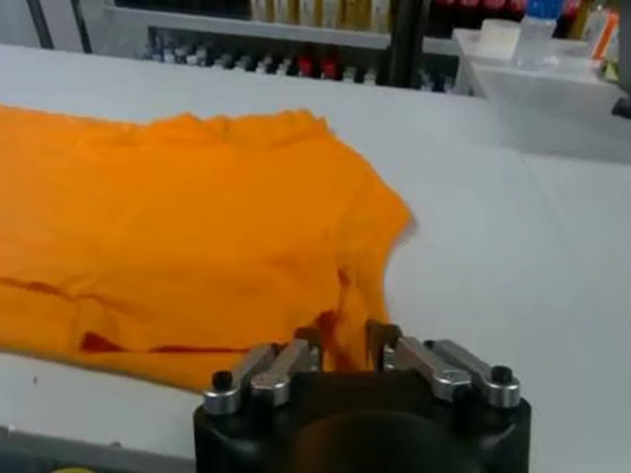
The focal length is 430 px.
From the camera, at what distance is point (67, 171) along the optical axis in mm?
417

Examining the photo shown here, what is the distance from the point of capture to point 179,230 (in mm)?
352

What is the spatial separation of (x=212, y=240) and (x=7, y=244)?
0.495 feet

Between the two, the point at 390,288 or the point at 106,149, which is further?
the point at 106,149

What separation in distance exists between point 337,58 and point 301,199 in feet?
3.956

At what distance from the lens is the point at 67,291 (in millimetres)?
292

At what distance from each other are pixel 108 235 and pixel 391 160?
29.2 centimetres

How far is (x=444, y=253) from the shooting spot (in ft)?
1.132

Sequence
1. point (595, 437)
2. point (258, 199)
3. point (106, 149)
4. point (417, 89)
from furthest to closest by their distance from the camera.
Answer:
1. point (417, 89)
2. point (106, 149)
3. point (258, 199)
4. point (595, 437)

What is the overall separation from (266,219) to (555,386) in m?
0.245

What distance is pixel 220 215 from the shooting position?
1.216 feet

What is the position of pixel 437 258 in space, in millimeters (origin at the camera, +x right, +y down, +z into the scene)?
(99, 18, 340)

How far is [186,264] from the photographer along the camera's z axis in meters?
0.319

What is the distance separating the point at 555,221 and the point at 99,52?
1447mm

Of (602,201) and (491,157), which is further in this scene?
(491,157)

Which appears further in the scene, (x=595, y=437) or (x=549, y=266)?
(x=549, y=266)

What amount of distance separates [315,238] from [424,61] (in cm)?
128.1

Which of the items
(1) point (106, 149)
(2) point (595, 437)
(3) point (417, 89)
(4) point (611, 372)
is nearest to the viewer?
(2) point (595, 437)

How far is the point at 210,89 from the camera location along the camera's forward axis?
618 millimetres

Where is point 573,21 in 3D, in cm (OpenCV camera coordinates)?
(74.3, -61.9, 118.3)

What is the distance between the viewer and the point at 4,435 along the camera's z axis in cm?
22.3

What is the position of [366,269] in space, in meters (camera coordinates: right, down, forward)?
(0.039, 0.025, 0.318)

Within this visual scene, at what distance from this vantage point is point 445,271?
328 millimetres
